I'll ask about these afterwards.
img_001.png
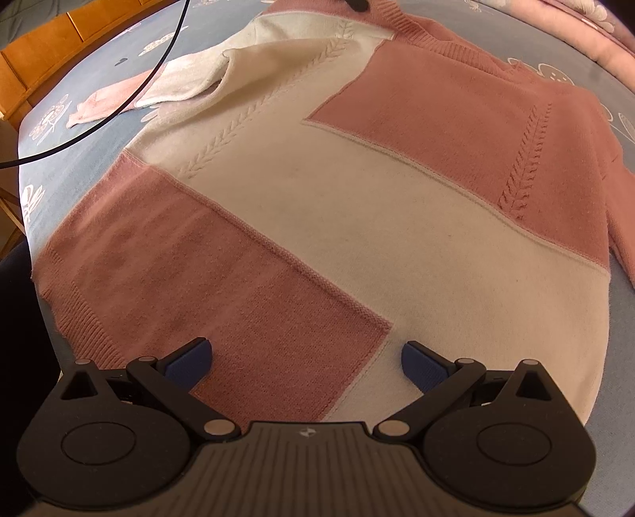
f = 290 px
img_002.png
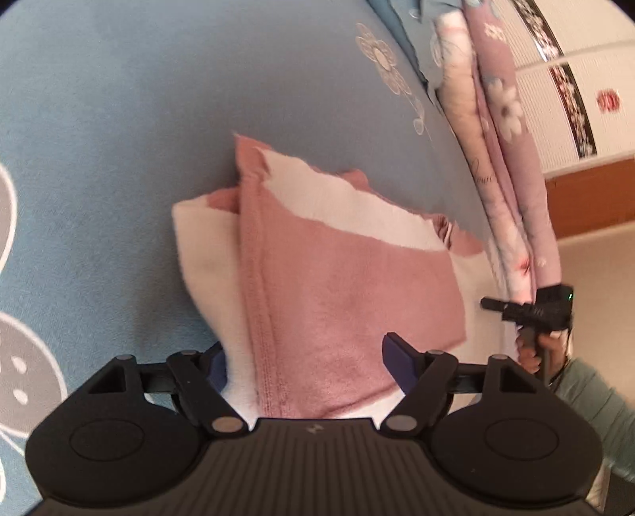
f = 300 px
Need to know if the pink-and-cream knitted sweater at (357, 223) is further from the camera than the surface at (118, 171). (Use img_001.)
Nope.
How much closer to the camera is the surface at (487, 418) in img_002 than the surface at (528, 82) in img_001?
0.160 meters.
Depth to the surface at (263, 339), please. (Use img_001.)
Roughly 0.165 meters.
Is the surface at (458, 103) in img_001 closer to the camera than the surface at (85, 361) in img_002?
Nope.
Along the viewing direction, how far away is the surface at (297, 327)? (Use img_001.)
Roughly 0.164 meters.
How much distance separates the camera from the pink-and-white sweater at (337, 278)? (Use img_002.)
Roughly 0.195 meters.
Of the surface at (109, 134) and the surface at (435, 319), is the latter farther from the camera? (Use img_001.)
Nope.
